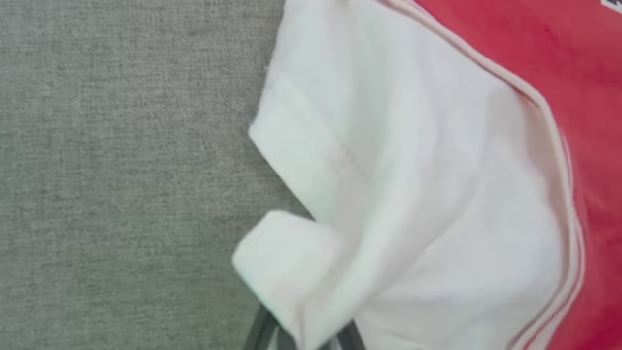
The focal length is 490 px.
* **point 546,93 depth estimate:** 14.9 centimeters
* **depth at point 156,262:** 12.8 centimeters
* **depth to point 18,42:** 13.7 centimeters
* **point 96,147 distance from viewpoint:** 13.2 centimeters
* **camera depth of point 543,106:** 13.9 centimeters
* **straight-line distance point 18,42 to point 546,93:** 15.3 centimeters
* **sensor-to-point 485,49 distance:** 14.9 centimeters
